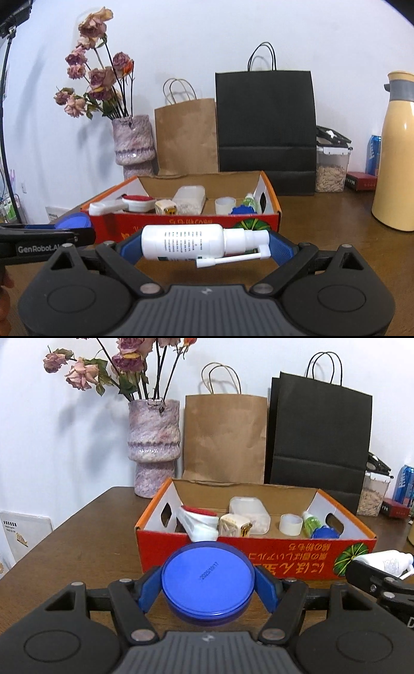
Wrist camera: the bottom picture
deeper object, the red cardboard box @ <270, 555> vs the black bag @ <318, 432> - the black bag
deeper object, the wooden table @ <76, 540> vs the spot at pixel <319, 543> - the wooden table @ <76, 540>
deeper object, the round blue tin @ <208, 580> vs the brown paper bag @ <225, 438> - the brown paper bag
deeper object, the spot at pixel <316, 479> vs the spot at pixel <25, 507> - the spot at pixel <25, 507>
deeper object, the spot at pixel <251, 529> vs the spot at pixel <267, 383> - the spot at pixel <267, 383>
the spot at pixel <357, 418> depth - 0.423 m
